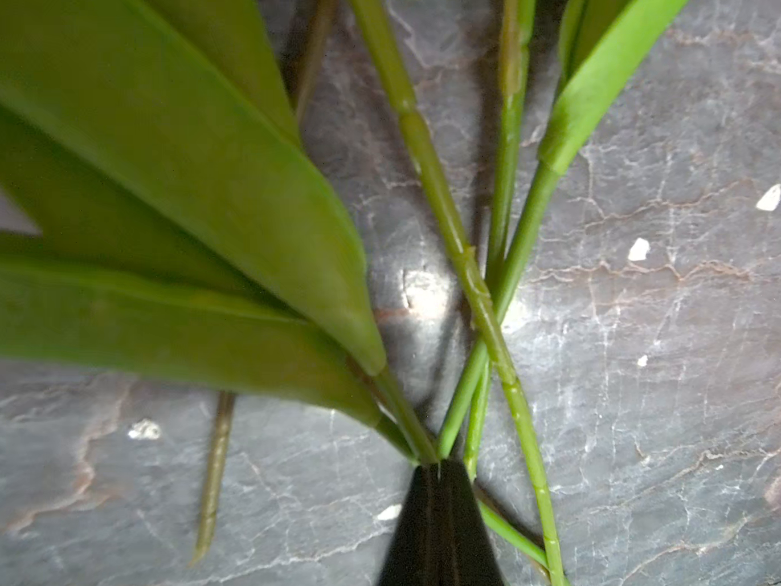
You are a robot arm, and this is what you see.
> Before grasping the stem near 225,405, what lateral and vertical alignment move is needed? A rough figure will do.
0.06 m to the left and 0.01 m up should do it.
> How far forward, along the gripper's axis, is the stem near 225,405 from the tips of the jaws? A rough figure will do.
Looks like 0.01 m.
